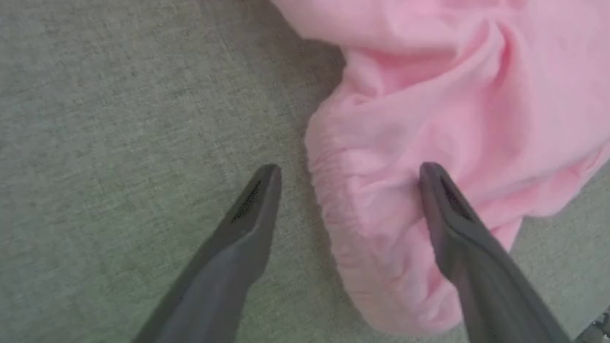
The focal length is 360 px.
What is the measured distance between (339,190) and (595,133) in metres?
0.125

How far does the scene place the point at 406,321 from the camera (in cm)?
11.7

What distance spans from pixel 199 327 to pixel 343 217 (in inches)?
2.31

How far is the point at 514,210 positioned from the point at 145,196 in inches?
5.44

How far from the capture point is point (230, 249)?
8.0cm

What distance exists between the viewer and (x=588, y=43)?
156 millimetres

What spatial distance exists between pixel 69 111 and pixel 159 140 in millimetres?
27

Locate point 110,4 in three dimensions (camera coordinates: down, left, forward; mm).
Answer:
(-55, 64, 117)

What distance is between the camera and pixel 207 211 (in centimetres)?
11.9

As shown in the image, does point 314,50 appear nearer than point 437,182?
No

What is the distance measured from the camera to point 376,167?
0.365 feet

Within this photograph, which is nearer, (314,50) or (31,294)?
(31,294)

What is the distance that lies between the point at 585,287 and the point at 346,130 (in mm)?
145

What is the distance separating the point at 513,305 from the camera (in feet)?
0.210

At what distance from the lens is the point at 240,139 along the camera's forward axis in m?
0.123

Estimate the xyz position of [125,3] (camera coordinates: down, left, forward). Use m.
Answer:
(-0.056, 0.059, 0.118)

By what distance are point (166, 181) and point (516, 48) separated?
5.27 inches

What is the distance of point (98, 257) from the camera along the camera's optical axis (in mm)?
112

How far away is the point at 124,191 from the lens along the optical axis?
11.4 centimetres

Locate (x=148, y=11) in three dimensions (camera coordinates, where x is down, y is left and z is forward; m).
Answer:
(-0.054, 0.052, 0.119)
